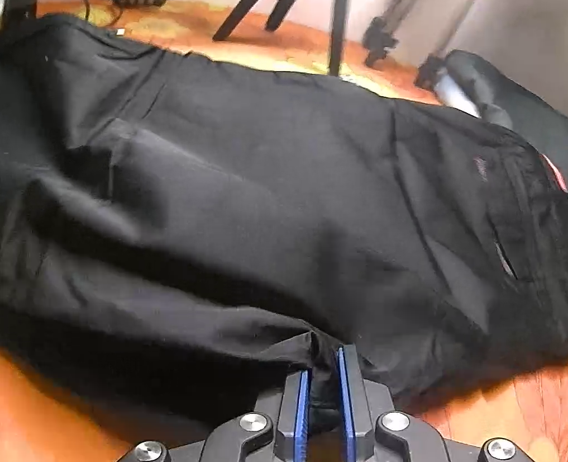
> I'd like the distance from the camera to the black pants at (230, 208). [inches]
Its depth is about 5 inches.
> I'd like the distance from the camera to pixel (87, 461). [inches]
Its depth is about 3 inches.
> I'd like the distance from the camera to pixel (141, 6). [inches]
Its depth is about 12 inches.
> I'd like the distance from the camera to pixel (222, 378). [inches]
Its depth is about 4 inches.
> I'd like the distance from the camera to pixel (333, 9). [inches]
Its depth is about 10 inches.
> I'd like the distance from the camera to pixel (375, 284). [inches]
Its depth is about 5 inches.
